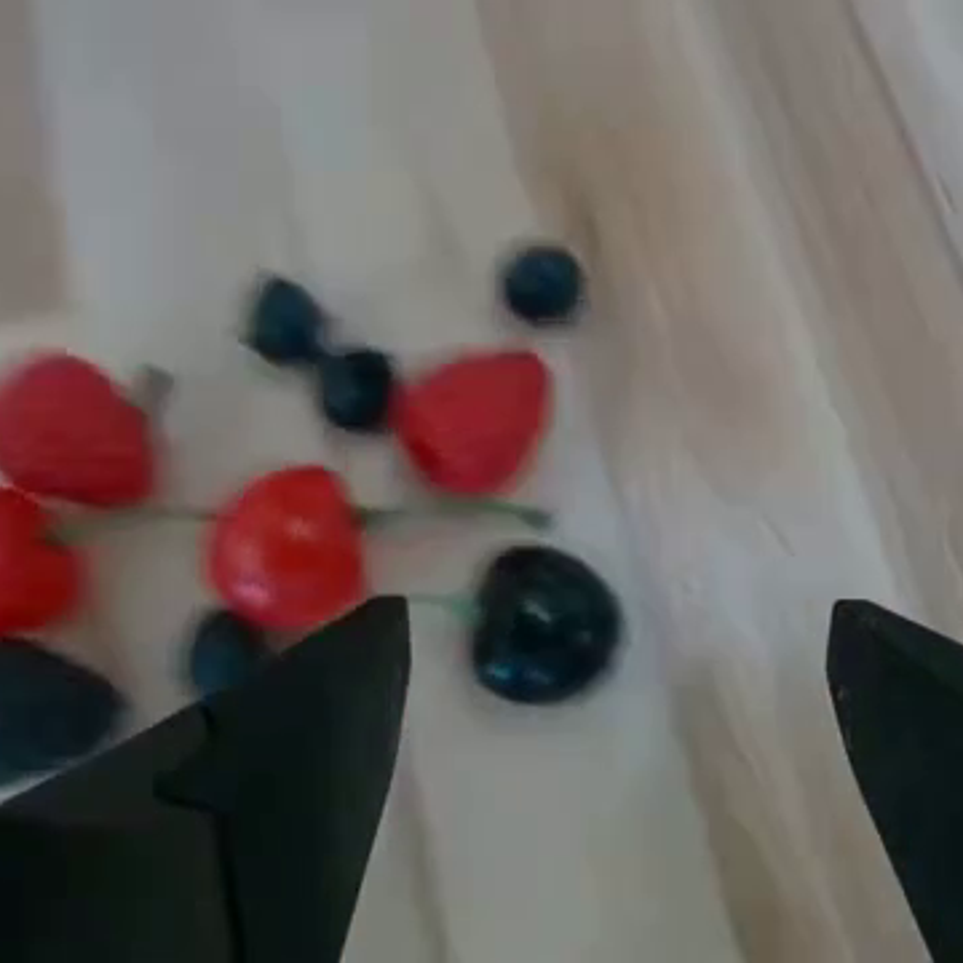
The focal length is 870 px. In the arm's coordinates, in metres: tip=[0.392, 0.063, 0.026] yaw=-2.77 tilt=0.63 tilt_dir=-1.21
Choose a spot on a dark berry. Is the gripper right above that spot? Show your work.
Dark berry: pixel (544, 624)
Going straight down, the gripper lands at: (611, 645)
Offset right in the picture ≈ -0.010 m
Offset up in the picture ≈ 0.003 m
Picture right, in the arm's axes = (cos(yaw), sin(yaw)) = (cos(-2.77), sin(-2.77)) = (-0.932, -0.363)
Picture up, in the arm's axes = (-sin(yaw), cos(yaw)) = (0.363, -0.932)
Move = offset right × picture right + offset up × picture up = -0.010 × (-0.932, -0.363) + 0.003 × (0.363, -0.932) = (0.010, 0.001) m
New position = tip + move = (0.392, 0.063) + (0.010, 0.001) = (0.402, 0.064) m
Distance to move = √(0.010² + 0.001²) = 0.010 m
Lined up (within 0.02 m)? 0.010 < 0.02, so yes
